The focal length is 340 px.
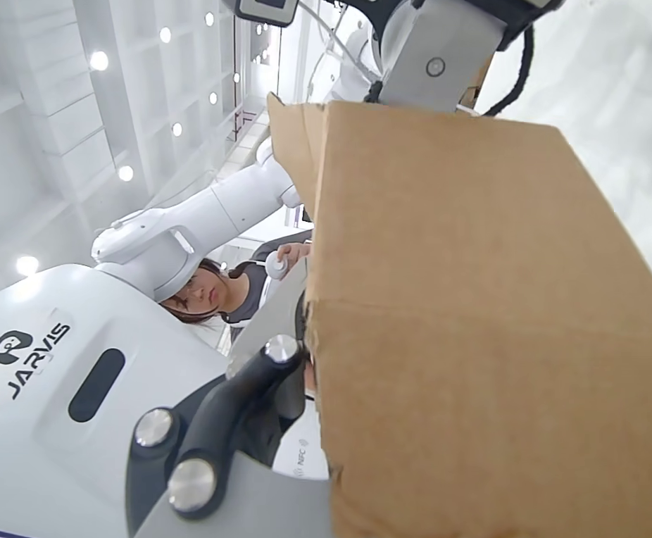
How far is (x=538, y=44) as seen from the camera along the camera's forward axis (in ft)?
1.146

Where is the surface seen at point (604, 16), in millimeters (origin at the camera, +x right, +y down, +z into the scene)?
(241, -218, 251)

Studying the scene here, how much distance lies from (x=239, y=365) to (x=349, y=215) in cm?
4.7

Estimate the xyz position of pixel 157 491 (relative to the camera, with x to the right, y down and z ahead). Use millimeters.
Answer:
(-32, 42, 62)

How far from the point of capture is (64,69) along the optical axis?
3968 millimetres

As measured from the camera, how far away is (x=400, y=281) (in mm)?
64

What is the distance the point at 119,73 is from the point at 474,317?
5870mm

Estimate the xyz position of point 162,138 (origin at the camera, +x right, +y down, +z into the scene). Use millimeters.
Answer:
(-2785, -2199, 5502)

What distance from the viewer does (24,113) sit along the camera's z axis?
3.810 metres

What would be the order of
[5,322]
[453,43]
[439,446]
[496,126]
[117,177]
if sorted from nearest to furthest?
1. [439,446]
2. [496,126]
3. [453,43]
4. [5,322]
5. [117,177]

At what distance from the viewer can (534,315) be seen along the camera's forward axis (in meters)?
0.061

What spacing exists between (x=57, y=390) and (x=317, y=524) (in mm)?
324

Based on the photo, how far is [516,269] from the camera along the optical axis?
0.220ft

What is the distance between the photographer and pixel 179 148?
19.624ft

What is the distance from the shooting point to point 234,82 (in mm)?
6729

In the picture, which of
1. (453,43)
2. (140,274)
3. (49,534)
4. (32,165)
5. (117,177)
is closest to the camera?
(453,43)

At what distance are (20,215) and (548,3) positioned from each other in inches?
219.52

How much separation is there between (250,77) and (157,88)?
2.204m

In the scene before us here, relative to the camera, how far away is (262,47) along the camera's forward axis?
6.358 metres

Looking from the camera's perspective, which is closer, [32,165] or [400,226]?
[400,226]

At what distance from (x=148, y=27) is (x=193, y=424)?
20.900 feet

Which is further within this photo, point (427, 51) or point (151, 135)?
point (151, 135)

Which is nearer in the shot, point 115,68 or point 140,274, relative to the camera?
point 140,274
